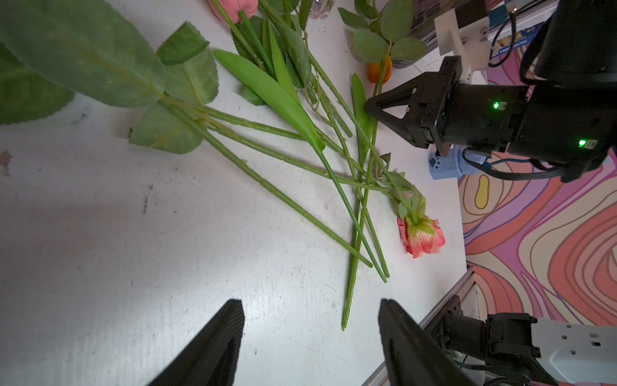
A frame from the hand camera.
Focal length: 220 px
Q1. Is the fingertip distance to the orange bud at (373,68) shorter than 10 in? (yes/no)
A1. no

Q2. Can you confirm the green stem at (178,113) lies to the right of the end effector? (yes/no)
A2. no

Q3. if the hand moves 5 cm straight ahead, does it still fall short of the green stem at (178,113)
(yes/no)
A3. yes

